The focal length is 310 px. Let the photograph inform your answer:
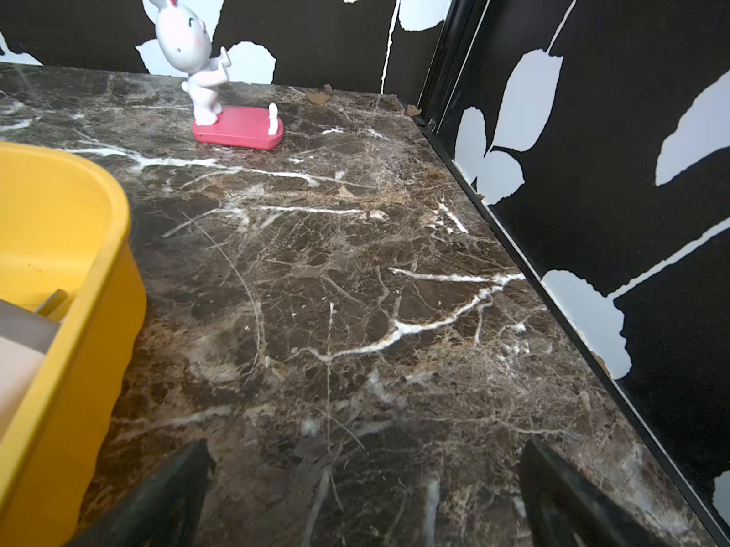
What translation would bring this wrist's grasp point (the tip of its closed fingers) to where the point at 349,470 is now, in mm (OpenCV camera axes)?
(-6, 35, 50)

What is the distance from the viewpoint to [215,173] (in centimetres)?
24.8

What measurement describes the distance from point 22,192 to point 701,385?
0.427m

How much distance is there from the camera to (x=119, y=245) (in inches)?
4.63

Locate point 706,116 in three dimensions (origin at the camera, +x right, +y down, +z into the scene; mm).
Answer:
(218, -94, 203)

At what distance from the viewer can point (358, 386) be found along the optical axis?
6.69 inches

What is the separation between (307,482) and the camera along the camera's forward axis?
0.138 meters

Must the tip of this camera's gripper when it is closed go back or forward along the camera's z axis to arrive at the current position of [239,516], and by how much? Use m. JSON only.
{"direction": "forward", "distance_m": 0.030}

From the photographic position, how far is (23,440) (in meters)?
0.078

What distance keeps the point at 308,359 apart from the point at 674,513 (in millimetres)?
214

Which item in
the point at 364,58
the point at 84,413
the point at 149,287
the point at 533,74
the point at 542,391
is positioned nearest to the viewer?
the point at 84,413

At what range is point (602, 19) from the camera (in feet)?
0.819

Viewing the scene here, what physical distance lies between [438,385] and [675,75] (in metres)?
0.252

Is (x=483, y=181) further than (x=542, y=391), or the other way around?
(x=483, y=181)

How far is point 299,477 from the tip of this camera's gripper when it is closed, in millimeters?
63

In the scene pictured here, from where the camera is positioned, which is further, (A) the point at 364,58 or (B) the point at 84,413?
(A) the point at 364,58

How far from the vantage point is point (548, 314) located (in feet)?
0.788

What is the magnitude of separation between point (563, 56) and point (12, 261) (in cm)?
42.8

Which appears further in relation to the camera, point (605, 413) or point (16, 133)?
point (16, 133)

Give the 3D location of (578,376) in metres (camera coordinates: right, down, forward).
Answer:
(0.145, 0.065, 0.211)

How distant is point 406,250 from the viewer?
9.70 inches

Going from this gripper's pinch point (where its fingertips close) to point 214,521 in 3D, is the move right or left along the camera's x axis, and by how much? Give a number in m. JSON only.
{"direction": "left", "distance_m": 0.060}

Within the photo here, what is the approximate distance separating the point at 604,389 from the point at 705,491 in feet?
0.368

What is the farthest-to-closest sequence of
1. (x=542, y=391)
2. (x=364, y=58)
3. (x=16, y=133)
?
(x=364, y=58)
(x=16, y=133)
(x=542, y=391)

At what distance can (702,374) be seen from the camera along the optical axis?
21.9cm

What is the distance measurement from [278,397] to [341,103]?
0.346 meters

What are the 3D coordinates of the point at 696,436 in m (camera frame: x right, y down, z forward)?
(0.239, 0.109, 0.225)
